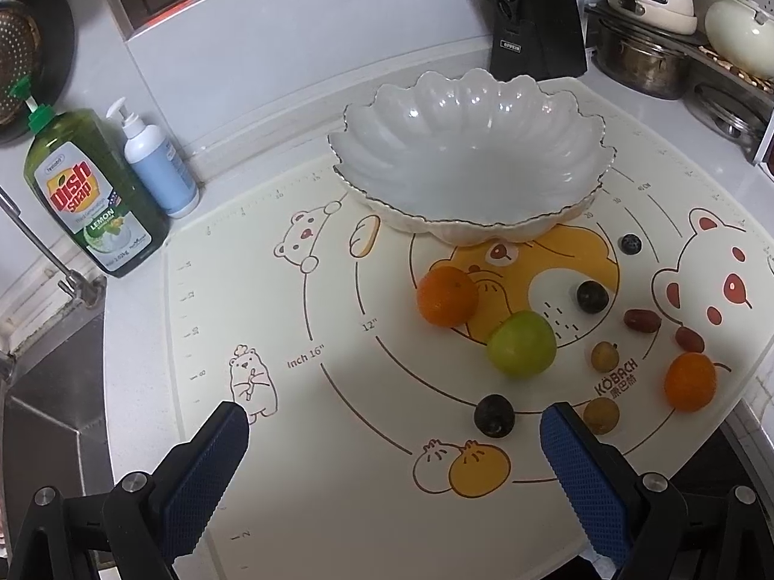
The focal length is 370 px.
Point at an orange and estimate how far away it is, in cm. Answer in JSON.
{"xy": [447, 296], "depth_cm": 26.2}
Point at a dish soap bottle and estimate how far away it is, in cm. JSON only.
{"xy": [92, 194], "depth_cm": 29.9}
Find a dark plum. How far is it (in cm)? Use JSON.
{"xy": [493, 415], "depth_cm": 22.6}
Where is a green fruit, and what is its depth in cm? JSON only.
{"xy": [520, 343], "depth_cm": 22.9}
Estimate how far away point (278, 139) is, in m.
0.48
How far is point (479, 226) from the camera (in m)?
0.26
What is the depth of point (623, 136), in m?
0.40
